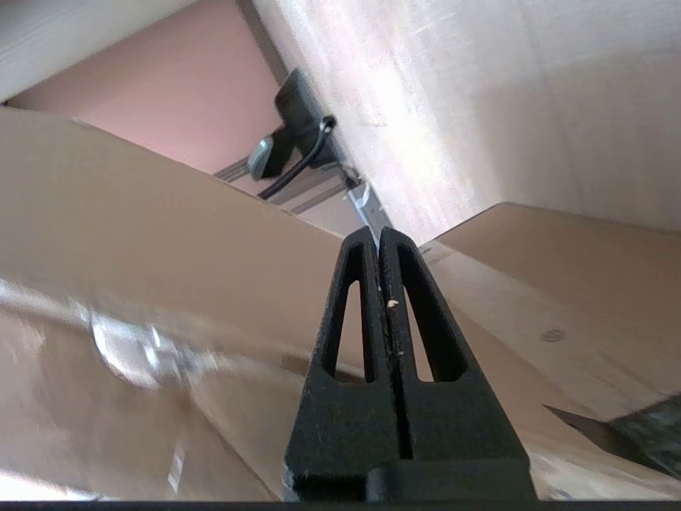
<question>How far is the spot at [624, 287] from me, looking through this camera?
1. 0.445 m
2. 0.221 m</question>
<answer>2</answer>
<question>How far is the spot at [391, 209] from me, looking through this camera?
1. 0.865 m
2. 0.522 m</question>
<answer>1</answer>
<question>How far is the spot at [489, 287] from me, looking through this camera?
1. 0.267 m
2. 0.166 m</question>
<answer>1</answer>
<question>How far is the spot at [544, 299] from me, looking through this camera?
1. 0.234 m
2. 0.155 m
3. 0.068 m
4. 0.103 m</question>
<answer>1</answer>
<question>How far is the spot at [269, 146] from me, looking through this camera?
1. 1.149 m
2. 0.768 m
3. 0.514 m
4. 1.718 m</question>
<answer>1</answer>
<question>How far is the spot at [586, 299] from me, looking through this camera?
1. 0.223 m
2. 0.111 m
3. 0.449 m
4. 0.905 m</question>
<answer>1</answer>
